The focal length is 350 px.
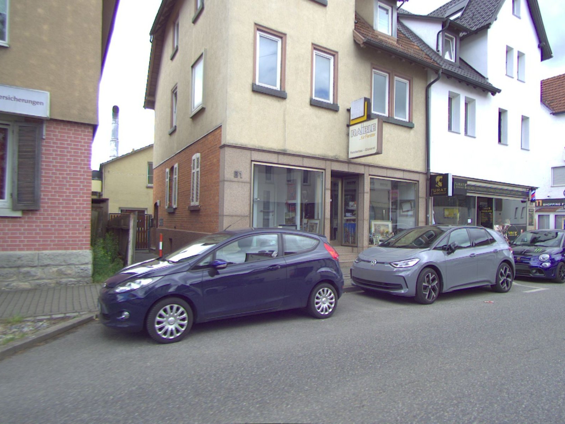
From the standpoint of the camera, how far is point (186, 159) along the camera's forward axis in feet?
40.2

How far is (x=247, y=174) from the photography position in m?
9.57

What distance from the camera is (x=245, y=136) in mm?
9587

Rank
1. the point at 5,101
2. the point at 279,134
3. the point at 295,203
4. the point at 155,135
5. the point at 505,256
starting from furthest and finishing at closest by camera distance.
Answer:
the point at 155,135 → the point at 295,203 → the point at 279,134 → the point at 505,256 → the point at 5,101

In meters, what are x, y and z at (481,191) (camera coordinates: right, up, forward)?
(8.79, 0.88, 15.53)

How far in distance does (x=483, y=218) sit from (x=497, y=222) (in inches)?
37.7

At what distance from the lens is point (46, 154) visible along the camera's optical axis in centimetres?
720

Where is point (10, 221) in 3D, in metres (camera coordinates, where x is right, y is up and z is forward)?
(-5.45, -0.18, 6.88)

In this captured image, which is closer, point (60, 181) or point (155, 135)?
point (60, 181)

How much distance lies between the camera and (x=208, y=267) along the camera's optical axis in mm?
4665

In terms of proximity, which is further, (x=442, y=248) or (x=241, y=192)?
(x=241, y=192)

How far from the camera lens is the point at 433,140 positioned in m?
13.6

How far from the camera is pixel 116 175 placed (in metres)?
22.9

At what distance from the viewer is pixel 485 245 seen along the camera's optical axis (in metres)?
8.13

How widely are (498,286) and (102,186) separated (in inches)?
878

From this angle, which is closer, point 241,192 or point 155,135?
point 241,192

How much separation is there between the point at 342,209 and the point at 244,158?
444cm

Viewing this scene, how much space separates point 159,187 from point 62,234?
353 inches

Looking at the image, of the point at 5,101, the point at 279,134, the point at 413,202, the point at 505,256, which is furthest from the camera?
the point at 413,202

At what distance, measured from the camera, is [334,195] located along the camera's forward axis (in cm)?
1533

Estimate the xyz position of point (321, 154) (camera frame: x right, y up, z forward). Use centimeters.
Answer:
(121, 173, 1092)

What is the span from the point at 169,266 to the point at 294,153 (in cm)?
652

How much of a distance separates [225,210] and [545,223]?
23779 mm
